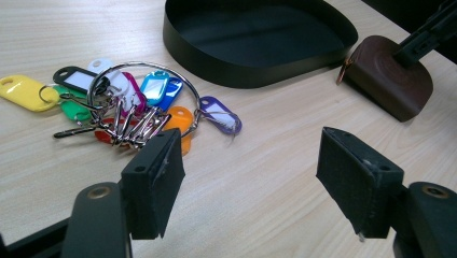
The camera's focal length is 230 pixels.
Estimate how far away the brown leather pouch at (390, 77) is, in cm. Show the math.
True span ≈ 10.3 cm
Edge pixels: (353, 54), (427, 100)
Apparent span = √((427 - 353)² + (100 - 54)²) = 87 px
Distance = focal length · true span / apparent span = 230 · 10.3 / 87 = 27.2 cm
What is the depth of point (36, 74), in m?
0.184
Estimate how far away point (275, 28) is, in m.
0.338
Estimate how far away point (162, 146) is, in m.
0.084
